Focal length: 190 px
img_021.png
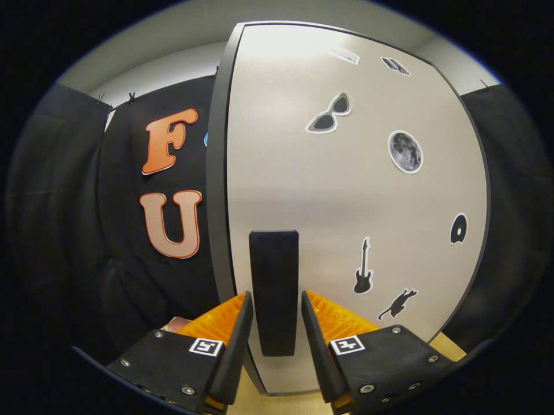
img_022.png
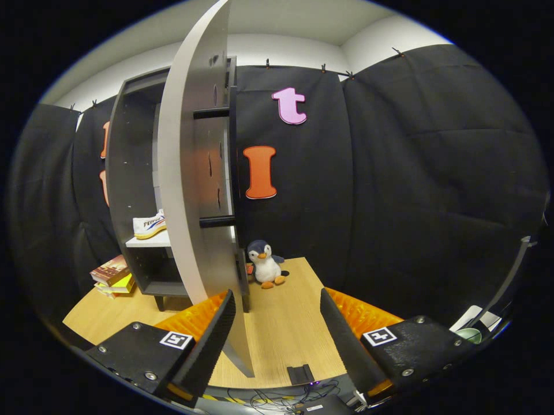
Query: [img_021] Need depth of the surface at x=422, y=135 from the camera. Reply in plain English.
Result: The image puts the surface at x=422, y=135 at a depth of 13.8 cm.
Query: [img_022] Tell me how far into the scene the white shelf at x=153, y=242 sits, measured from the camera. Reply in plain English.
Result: The z-distance from the camera to the white shelf at x=153, y=242 is 43.8 cm.
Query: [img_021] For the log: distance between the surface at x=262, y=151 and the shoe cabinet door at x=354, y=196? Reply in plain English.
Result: The actual distance between the surface at x=262, y=151 and the shoe cabinet door at x=354, y=196 is close to 8.0 cm.
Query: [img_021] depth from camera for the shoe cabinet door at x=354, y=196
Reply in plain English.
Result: The camera sees the shoe cabinet door at x=354, y=196 at a depth of 13.9 cm.
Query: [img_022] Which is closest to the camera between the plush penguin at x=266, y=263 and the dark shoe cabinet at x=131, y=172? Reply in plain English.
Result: Looking at the plush penguin at x=266, y=263 and the dark shoe cabinet at x=131, y=172, what sits nearer the lens is the dark shoe cabinet.
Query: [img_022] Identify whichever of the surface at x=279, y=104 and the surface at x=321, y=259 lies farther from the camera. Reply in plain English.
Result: In terms of distance to the camera, between the surface at x=279, y=104 and the surface at x=321, y=259 the larger belongs to the surface at x=321, y=259.
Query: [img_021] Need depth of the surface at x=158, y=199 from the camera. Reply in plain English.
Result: The surface at x=158, y=199 is at a depth of 59.6 cm.
